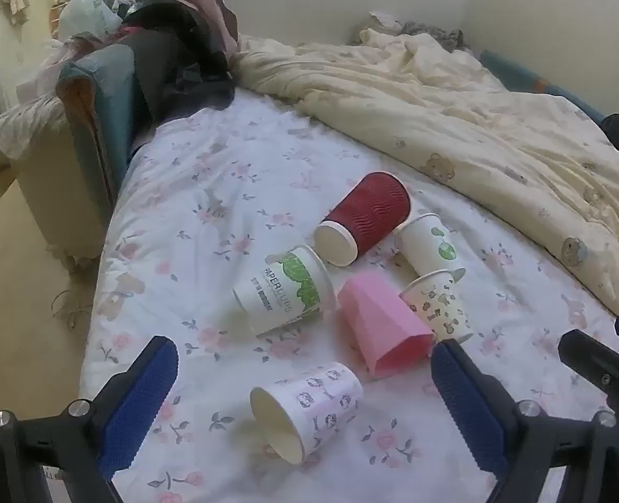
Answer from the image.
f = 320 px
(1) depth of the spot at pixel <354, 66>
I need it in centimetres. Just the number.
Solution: 81.4
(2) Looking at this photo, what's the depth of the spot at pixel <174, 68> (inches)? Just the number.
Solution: 31.3
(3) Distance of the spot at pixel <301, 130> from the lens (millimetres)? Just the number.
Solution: 660
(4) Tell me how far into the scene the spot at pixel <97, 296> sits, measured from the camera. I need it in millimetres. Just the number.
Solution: 310
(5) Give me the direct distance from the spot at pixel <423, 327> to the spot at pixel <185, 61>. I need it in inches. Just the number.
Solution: 41.3
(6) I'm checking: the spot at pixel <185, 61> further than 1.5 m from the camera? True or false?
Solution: False.
